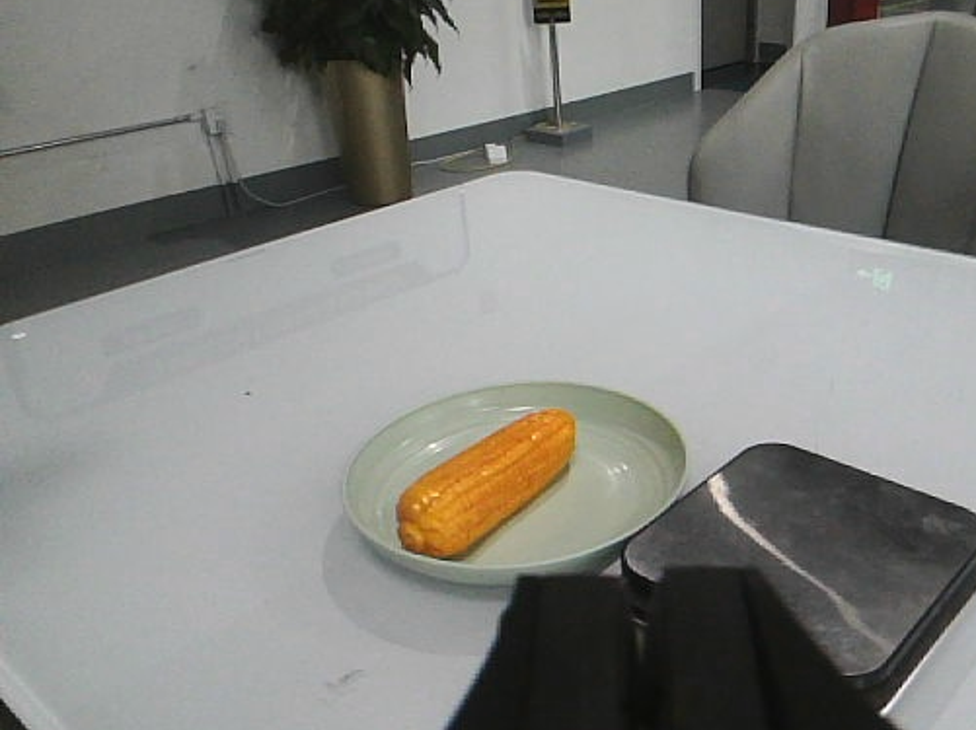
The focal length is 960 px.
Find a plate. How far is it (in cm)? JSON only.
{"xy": [626, 474], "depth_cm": 57.3}
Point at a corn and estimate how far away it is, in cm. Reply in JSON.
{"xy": [464, 497], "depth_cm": 50.0}
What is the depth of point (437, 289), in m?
0.88
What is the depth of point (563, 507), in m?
0.55
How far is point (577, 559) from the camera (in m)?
0.47
